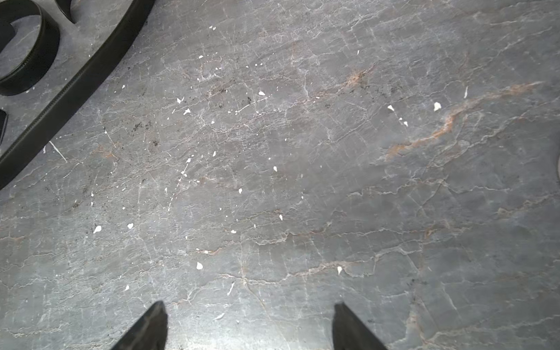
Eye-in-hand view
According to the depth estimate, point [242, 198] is 11.0 in from the camera.
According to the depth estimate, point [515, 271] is 9.4 in from the camera.
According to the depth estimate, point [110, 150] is 12.6 in from the camera.
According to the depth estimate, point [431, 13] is 13.0 in from the camera.
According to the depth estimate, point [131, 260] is 10.6 in from the camera.
